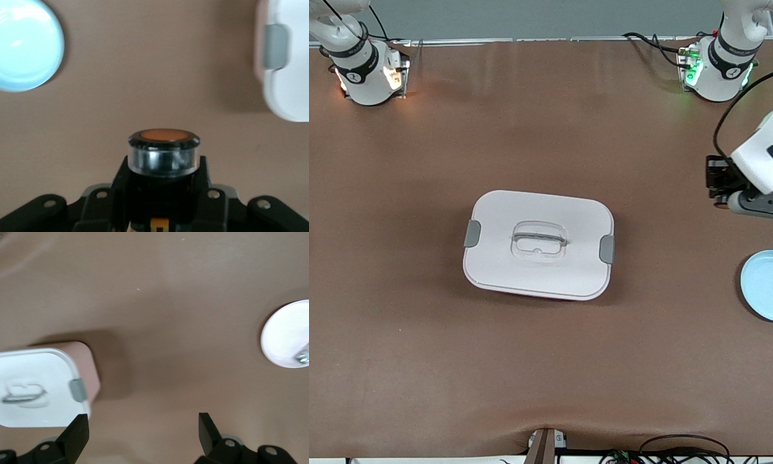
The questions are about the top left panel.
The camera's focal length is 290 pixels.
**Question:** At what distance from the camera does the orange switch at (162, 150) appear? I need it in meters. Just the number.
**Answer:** 0.127

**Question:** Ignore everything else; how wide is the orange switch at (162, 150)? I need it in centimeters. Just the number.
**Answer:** 3.3

